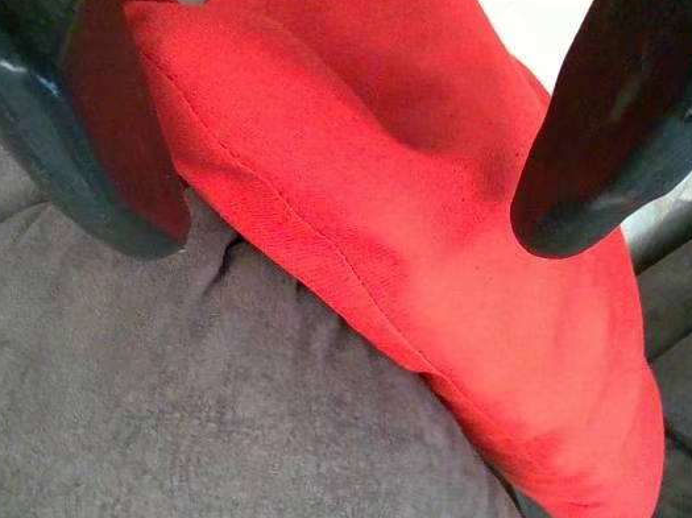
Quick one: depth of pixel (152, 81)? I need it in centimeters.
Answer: 9.9 cm from the camera.
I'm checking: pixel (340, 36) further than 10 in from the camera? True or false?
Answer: False
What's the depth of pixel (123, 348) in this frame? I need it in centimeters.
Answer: Around 12.1 cm.
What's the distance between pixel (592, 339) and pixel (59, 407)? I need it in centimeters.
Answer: roughly 16.0 cm
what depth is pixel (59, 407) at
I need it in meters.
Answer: Its depth is about 0.117 m.
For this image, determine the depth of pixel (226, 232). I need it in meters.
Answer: It's about 0.141 m away.
